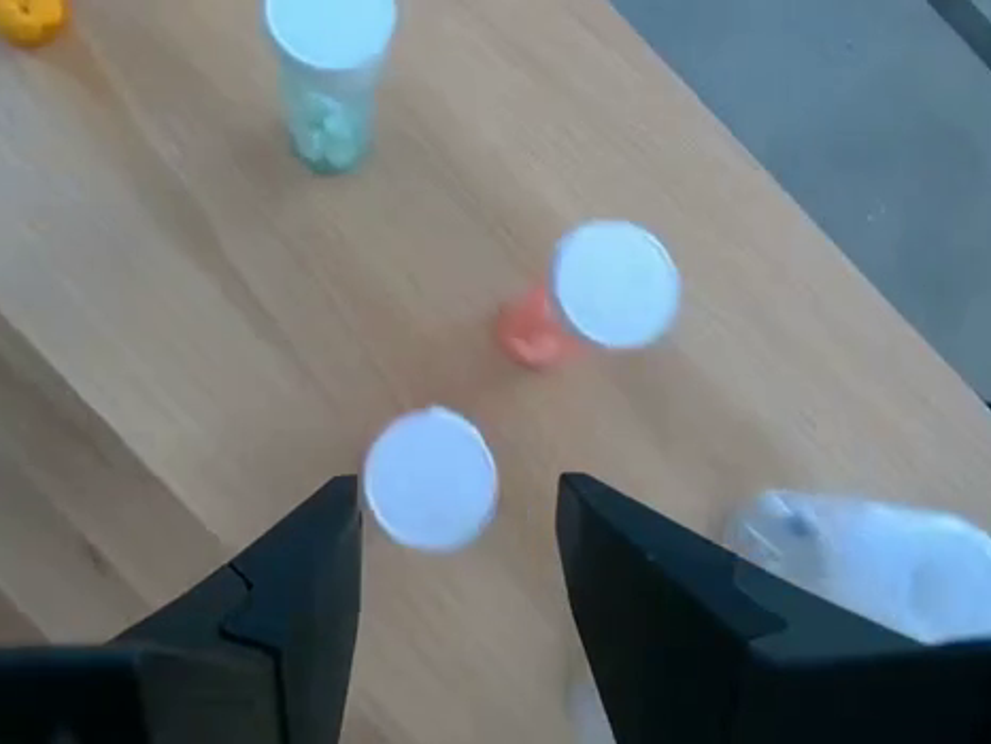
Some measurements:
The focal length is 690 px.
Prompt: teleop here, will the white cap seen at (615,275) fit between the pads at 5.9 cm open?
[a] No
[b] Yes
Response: b

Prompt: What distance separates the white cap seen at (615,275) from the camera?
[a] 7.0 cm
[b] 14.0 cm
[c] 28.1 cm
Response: b

